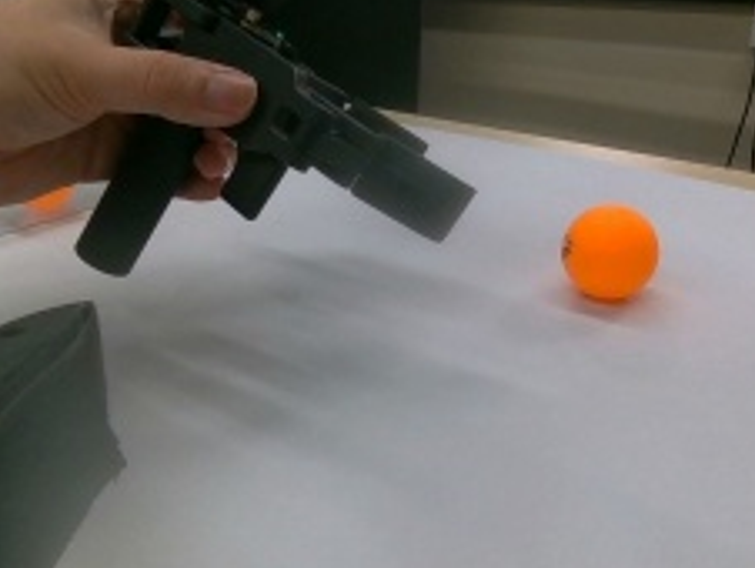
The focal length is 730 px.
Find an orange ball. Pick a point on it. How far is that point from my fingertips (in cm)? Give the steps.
Where the fingertips would meet: at (440, 322), depth ≈ 11.2 cm
Orange ball: at (613, 242), depth ≈ 29.1 cm
Forward = object depth - fingertip depth = 29.1 - 11.2 = 17.9 cm
Right of the fingertips ≈ 8.3 cm
Down from the fingertips ≈ -2.2 cm
Total distance = √(forward² + right² + down²) = √(17.9² + 8.3² + (-2.2)²) = 19.9 cm
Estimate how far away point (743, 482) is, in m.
0.208
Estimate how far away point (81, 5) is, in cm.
24.0
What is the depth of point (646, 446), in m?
0.224
